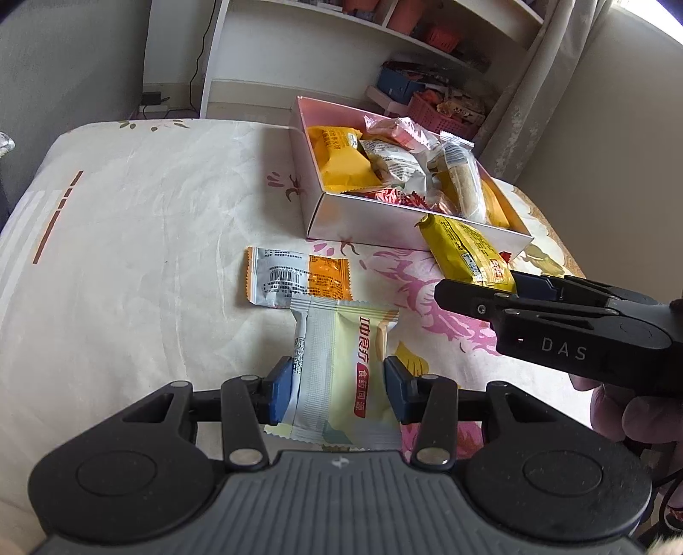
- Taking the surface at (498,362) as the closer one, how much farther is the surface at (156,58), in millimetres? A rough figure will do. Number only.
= 471
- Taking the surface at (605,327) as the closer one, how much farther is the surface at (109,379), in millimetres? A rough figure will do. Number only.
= 36
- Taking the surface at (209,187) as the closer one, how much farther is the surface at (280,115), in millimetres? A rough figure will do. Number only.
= 797
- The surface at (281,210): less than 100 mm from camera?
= no
